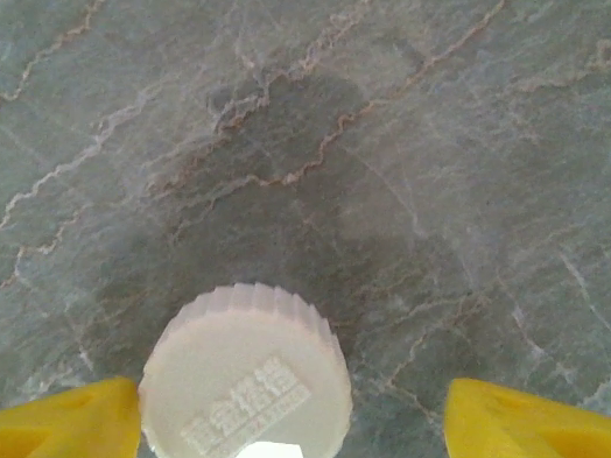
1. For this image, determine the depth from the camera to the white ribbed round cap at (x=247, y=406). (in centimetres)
9 cm
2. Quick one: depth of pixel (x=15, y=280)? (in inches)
4 in
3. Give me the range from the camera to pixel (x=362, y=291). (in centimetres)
10 cm
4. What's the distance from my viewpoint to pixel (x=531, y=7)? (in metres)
0.09 m
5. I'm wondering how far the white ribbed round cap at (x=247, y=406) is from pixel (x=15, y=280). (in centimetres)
6 cm
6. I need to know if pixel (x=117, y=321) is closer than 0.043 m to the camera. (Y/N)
N
